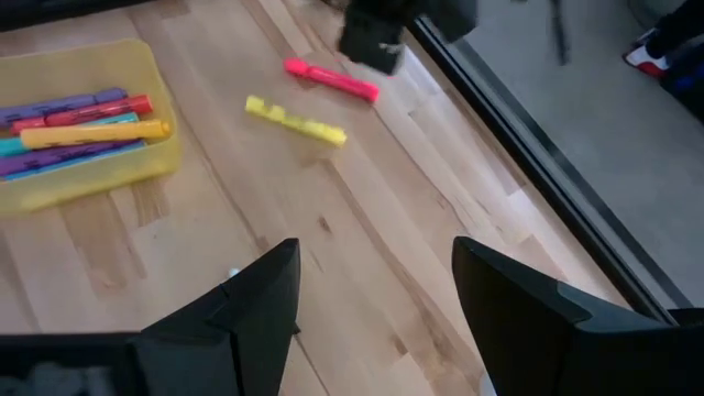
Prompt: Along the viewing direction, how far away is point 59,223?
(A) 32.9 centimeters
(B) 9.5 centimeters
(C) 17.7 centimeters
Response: A

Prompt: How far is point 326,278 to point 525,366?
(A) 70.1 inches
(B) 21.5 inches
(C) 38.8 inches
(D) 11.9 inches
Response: D

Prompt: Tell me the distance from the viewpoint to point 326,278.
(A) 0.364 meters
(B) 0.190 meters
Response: A

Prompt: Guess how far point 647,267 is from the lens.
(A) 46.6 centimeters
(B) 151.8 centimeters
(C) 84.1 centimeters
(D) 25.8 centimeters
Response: B

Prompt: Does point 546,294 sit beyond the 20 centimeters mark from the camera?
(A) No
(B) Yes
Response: A

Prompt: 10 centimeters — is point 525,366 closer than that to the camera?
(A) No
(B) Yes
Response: B

